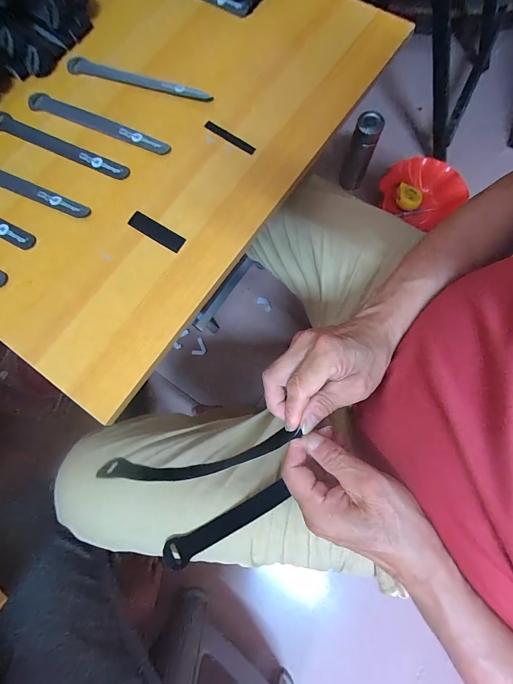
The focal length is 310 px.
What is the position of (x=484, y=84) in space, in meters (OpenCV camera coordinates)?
(0.643, -0.726, 0.863)

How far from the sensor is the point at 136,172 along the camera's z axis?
1.152ft

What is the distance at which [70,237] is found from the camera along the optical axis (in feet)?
1.089

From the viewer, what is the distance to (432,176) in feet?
2.811

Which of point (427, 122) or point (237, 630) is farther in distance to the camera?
point (427, 122)

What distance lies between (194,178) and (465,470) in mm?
380

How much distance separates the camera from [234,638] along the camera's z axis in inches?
24.67

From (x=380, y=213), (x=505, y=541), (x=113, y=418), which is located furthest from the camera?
(x=380, y=213)

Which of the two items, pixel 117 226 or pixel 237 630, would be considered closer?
pixel 117 226

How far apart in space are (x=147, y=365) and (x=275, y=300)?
1.844 feet

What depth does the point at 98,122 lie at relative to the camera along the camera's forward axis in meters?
0.361

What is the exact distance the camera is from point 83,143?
0.360 m

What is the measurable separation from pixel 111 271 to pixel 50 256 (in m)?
0.072

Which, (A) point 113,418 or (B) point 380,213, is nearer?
(A) point 113,418

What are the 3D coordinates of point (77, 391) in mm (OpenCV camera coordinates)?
(-176, 49, 300)

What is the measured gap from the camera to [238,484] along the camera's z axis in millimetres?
315

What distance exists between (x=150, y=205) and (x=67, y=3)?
27.3 cm

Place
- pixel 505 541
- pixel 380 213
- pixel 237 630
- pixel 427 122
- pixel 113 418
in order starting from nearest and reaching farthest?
pixel 505 541, pixel 113 418, pixel 380 213, pixel 237 630, pixel 427 122

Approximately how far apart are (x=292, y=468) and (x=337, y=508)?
4.3 cm

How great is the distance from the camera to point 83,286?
1.049ft

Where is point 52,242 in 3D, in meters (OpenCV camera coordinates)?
(-0.222, -0.108, 0.332)

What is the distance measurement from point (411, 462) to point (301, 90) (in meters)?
0.575

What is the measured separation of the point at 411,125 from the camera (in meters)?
0.979
